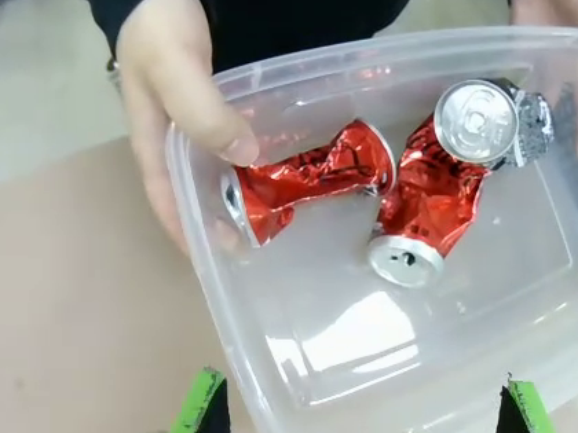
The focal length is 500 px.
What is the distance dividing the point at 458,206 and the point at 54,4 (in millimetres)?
1524

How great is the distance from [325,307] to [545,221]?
0.631 feet

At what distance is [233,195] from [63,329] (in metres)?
0.217

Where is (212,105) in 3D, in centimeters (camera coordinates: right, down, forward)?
(-3.4, -5.0, 21.8)

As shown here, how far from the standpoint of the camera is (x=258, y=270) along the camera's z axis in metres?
0.319

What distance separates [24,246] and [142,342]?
13.5cm

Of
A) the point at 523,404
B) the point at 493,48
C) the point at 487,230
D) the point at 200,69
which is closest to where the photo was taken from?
the point at 523,404

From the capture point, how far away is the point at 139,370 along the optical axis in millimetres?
387

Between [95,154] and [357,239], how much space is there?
249 millimetres

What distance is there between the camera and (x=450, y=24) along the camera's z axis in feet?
5.689

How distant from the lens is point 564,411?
450mm

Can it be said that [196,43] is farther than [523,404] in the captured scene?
Yes

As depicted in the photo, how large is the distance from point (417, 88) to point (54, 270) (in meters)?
0.320

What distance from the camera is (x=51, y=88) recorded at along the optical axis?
1292 mm

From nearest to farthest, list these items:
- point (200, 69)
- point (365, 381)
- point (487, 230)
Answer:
point (200, 69) → point (365, 381) → point (487, 230)

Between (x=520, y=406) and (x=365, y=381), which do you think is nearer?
(x=520, y=406)

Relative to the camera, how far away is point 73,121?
1281 mm

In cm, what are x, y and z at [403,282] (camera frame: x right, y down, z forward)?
(7.4, 4.2, 31.5)

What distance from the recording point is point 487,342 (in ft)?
1.070

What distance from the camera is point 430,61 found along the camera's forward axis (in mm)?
271

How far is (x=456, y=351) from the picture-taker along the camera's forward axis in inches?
12.75

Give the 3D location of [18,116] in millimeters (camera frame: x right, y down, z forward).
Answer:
(-764, -296, 1253)

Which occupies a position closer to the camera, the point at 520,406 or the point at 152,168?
the point at 520,406
